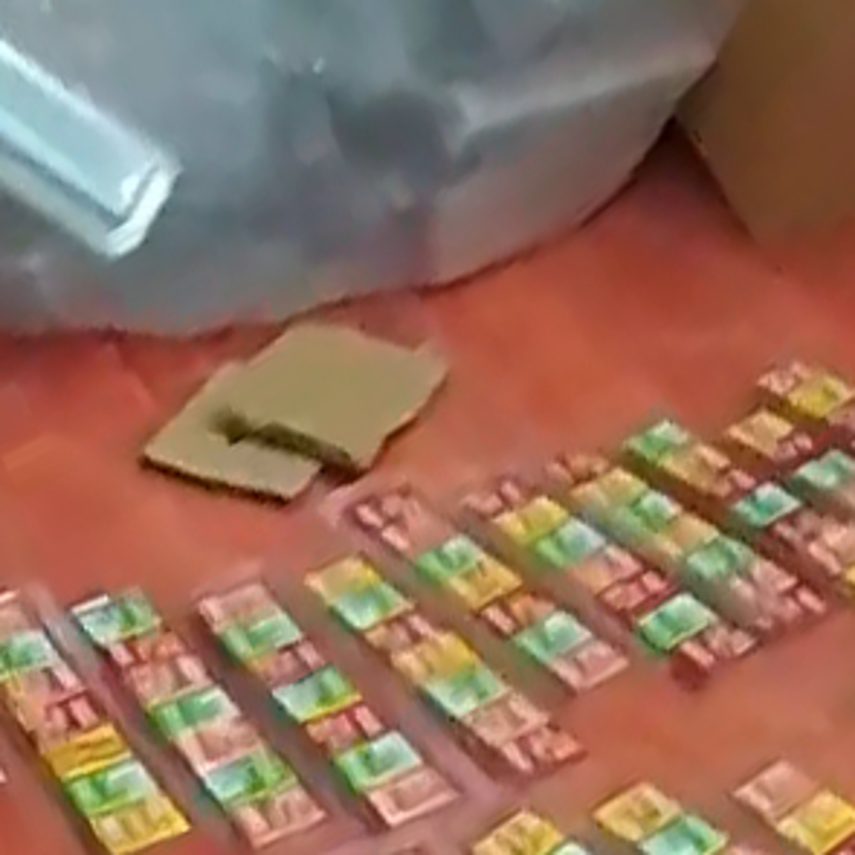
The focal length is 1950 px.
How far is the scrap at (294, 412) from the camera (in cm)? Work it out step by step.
Edge pixels: (143, 461), (445, 366)
Real span: about 11.7 cm
Span in the image = sqrt((445 - 143)^2 + (461 - 366)^2) = 317 px
Depth = focal length * real span / span in the image = 1950 * 11.7 / 317 = 72.0 cm
